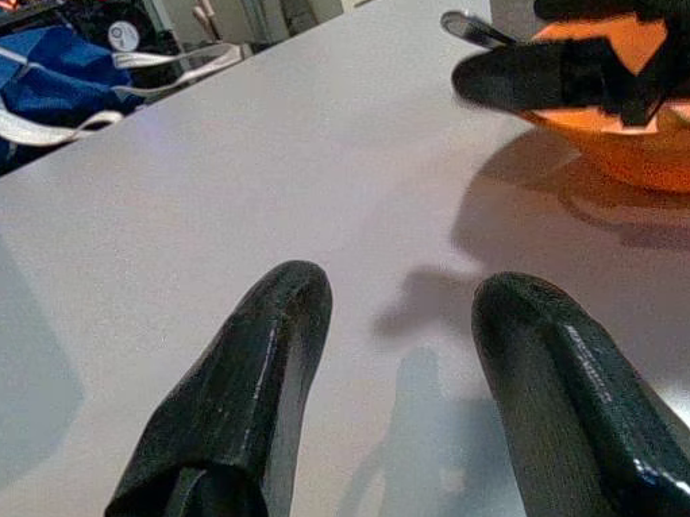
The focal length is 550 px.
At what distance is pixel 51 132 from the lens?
68.2cm

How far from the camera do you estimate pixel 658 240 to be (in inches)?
9.45

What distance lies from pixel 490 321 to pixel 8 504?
8.54 inches

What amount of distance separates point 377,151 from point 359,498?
25.8 cm

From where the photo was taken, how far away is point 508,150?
337mm

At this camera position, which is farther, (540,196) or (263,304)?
(540,196)

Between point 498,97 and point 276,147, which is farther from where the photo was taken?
point 276,147

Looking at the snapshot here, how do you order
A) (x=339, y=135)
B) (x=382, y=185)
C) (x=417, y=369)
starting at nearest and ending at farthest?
(x=417, y=369)
(x=382, y=185)
(x=339, y=135)

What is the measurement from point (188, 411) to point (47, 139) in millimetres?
715

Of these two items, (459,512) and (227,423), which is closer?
(227,423)

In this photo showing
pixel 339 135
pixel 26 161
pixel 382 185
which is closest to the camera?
pixel 382 185

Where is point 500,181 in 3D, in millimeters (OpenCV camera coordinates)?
(88, -44, 312)

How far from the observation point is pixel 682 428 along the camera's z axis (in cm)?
6.3

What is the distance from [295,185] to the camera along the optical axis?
0.38 metres

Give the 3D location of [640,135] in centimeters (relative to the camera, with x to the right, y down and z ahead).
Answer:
(11.6, -4.8, 21.4)

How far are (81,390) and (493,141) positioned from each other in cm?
27.5

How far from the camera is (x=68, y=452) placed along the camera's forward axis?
0.23 meters

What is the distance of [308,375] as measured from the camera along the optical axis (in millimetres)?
95

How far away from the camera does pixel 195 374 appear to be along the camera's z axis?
0.07 meters

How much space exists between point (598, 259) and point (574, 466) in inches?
7.73

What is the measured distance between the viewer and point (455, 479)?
17.6 centimetres

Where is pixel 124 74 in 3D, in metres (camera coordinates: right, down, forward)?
(-0.331, -0.276, 0.830)

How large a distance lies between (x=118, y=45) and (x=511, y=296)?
99.8cm
